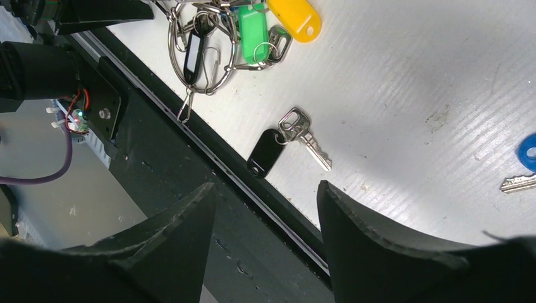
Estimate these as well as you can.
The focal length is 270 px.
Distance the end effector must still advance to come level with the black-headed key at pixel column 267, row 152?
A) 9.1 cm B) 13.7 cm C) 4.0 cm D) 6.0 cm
D) 6.0 cm
